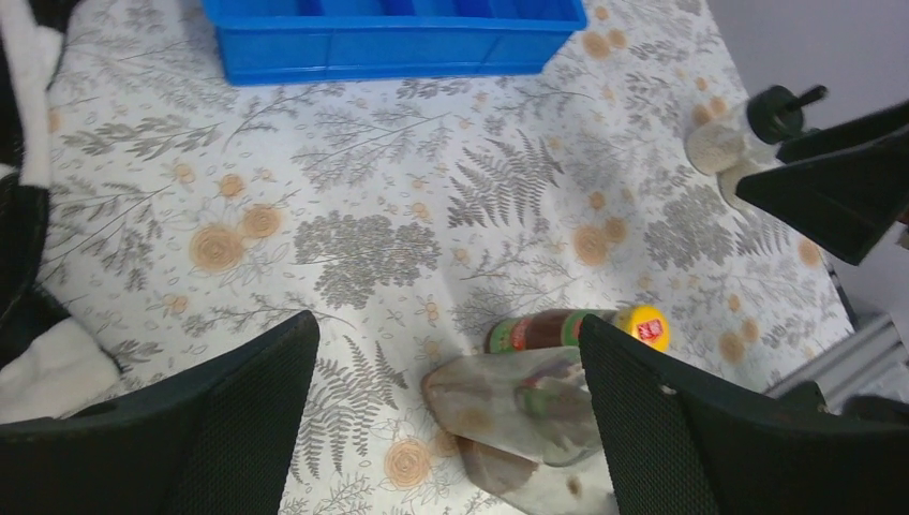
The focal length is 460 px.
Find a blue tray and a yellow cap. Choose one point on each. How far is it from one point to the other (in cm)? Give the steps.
Blue tray: at (288, 40), depth ~ 36.9 cm
Yellow cap: at (639, 321), depth ~ 26.8 cm
Gap in the image plane ~ 32.3 cm
Depth gap = 36.9 - 26.8 = 10.1 cm
Distance = sqrt(gap in the image plane**2 + depth gap**2) = sqrt(32.3**2 + 10.1**2) = 33.8 cm
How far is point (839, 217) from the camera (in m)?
0.257
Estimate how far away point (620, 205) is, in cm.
53.2
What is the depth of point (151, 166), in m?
0.368
